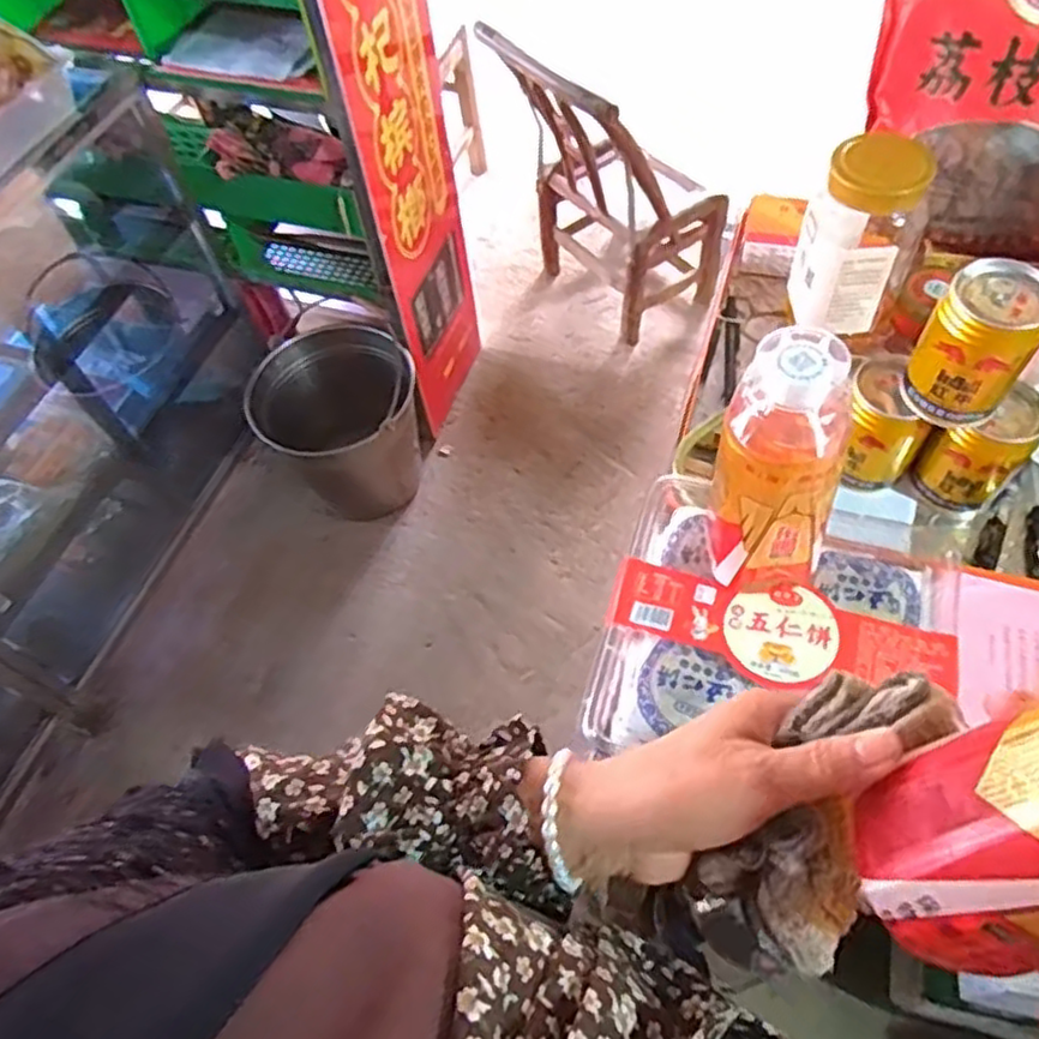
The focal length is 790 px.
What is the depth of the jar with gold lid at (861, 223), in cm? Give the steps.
Edges: (891, 132), (830, 333)
Physical size ≈ 16.0 cm
Size in the image = √((891 − 830)² + (333 − 132)²) = 210 px
Distance from the camera = focal length × physical size / size in the image = 790 × 16.0 / 210 = 60.2 cm
